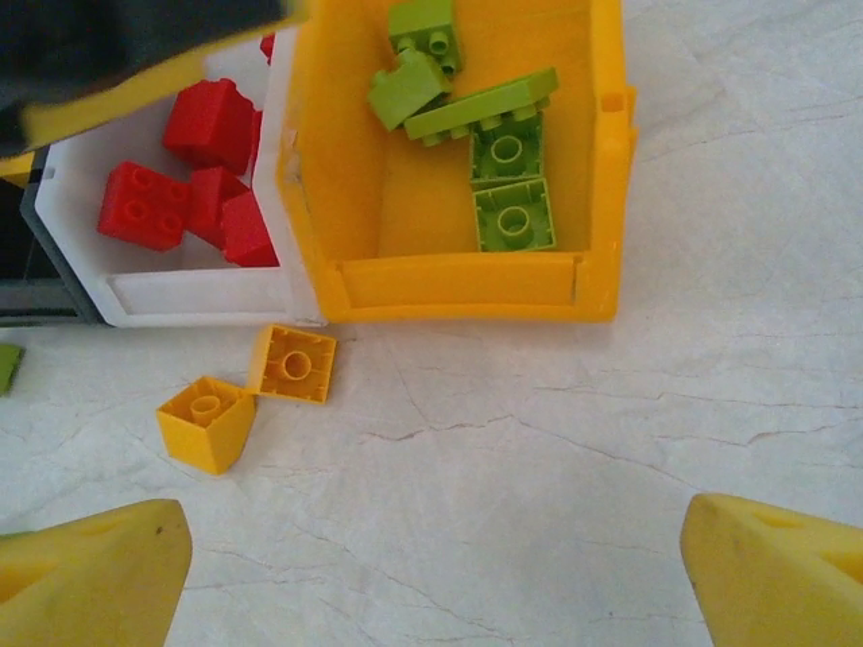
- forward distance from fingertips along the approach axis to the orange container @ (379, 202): 19.2 cm
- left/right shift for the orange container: 2.5 cm to the left
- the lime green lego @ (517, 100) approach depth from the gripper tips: 17.1 cm
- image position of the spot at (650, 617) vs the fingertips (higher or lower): lower
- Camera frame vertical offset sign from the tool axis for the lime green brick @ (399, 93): up
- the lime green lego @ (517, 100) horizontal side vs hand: right
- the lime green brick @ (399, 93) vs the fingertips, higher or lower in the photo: higher
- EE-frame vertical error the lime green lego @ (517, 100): 5.9 cm up
